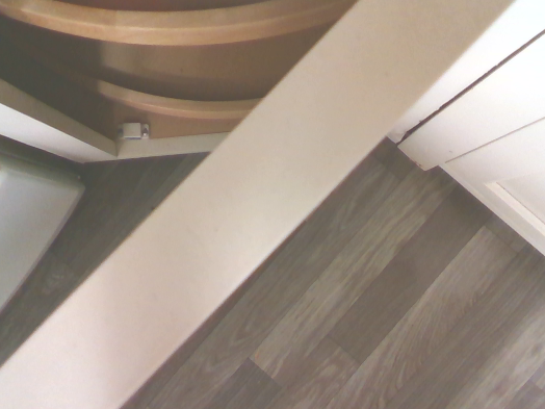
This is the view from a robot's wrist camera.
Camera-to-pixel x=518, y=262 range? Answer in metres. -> 0.88
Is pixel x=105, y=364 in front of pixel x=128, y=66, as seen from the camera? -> Yes.
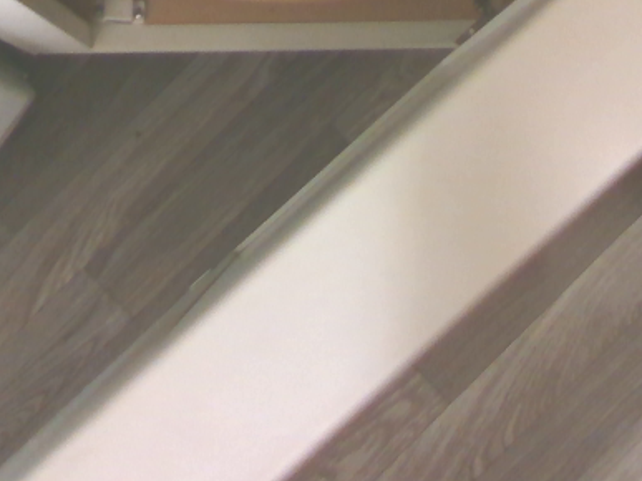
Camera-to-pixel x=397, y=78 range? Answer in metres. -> 0.89
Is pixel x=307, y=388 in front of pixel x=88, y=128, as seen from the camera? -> Yes.
